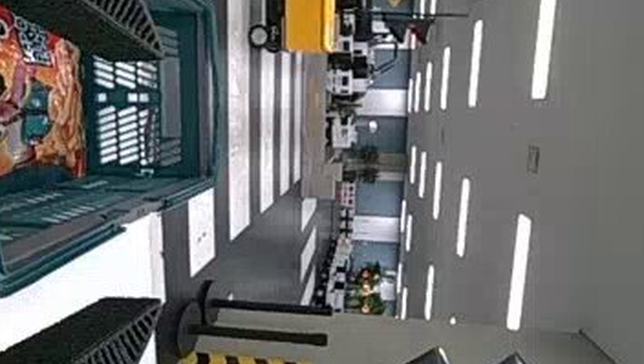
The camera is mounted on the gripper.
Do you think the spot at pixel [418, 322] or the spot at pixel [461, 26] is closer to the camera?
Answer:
spot at pixel [418, 322]
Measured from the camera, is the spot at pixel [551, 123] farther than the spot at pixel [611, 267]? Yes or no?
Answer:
Yes.
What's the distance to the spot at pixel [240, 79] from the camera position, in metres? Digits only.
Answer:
3.27
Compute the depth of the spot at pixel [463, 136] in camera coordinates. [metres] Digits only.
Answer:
6.59
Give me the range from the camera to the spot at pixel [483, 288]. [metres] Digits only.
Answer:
5.15
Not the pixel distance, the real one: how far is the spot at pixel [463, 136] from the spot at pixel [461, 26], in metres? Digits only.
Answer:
2.04
